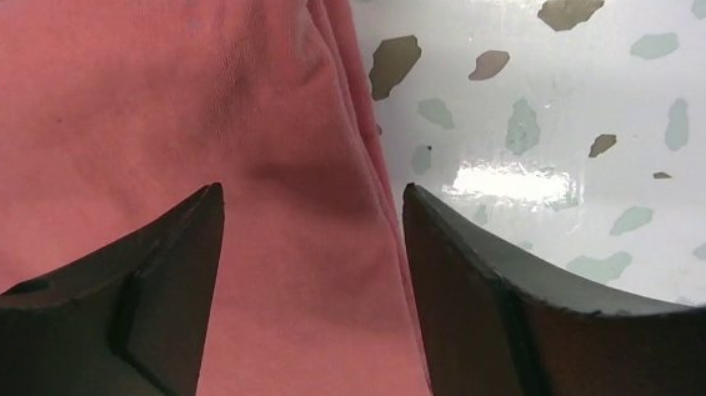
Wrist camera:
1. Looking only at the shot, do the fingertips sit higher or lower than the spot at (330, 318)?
The fingertips are higher in the shot.
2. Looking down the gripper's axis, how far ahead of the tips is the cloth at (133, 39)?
About 0.031 metres, forward only.
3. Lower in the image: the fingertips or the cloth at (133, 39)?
In the image, the fingertips appear lower than the cloth at (133, 39).
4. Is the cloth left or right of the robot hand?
Left, that's it.
